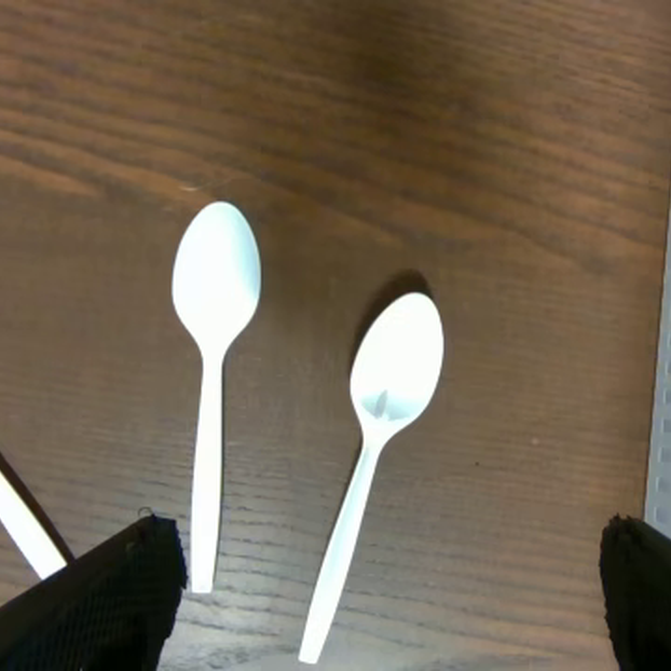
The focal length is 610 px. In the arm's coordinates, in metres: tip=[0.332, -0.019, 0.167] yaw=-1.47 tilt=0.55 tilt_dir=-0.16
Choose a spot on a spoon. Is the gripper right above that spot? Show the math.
Spoon: pixel (399, 356)
Where the gripper would land: (321, 439)
Error right in the image ~ 0.034 m
Error up in the image ~ 0.037 m
Image right, in the arm's axes = (cos(yaw), sin(yaw)) = (cos(-1.47), sin(-1.47)) = (0.101, -0.995)
Image up, in the arm's axes = (-sin(yaw), cos(yaw)) = (0.995, 0.101)
Move = error right * image right + error up * image up = 0.034 * (0.101, -0.995) + 0.037 * (0.995, 0.101) = (0.040, -0.030) m
Goal = tip + move = (0.332, -0.019) + (0.040, -0.030) = (0.372, -0.049) m
Length of the move = sqrt(0.040**2 + (-0.030)**2) = 0.050 m
Lined up (within 0.02 m)? 0.050 >= 0.02, so no
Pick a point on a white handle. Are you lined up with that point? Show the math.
White handle: pixel (10, 506)
Where the gripper would land: (321, 439)
Error right in the image ~ -0.129 m
Error up in the image ~ -0.027 m
Image right, in the arm's axes = (cos(yaw), sin(yaw)) = (cos(-1.47), sin(-1.47)) = (0.101, -0.995)
Image up, in the arm's axes = (-sin(yaw), cos(yaw)) = (0.995, 0.101)
Move = error right * image right + error up * image up = -0.129 * (0.101, -0.995) + (-0.027) * (0.995, 0.101) = (-0.040, 0.126) m
Goal = tip + move = (0.332, -0.019) + (-0.040, 0.126) = (0.292, 0.107) m
Length of the move = sqrt((-0.040)**2 + 0.126**2) = 0.132 m
Lined up (within 0.02 m)? 0.132 >= 0.02, so no
